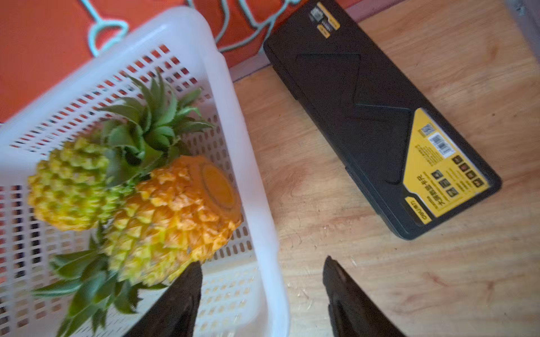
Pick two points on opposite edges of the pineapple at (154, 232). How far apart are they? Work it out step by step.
Physical span ≈ 18.7 cm
Opposite edges: (69, 294), (228, 180)
Span in the image = √((228 - 69)² + (294 - 180)²) = 196 px
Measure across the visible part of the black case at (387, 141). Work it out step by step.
Physical span ≈ 24.4 cm
Opposite edges: (280, 26), (455, 214)
Span in the image = √((455 - 280)² + (214 - 26)²) = 257 px
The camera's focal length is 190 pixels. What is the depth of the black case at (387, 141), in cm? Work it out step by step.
Distance from the camera = focal length · physical span / span in the image = 190 · 24.4 / 257 = 18.0 cm
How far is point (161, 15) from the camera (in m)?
0.170
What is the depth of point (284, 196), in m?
0.224
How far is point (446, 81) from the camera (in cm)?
19.0
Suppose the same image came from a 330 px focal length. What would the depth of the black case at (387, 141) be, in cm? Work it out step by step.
Distance from the camera = focal length · physical span / span in the image = 330 · 24.4 / 257 = 31.3 cm
